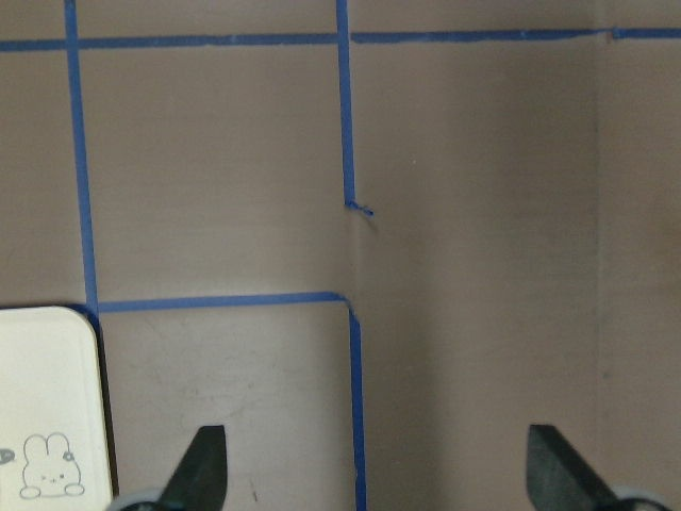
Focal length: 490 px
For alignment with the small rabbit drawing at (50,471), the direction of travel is left.
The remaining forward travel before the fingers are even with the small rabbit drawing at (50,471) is 282 millimeters.
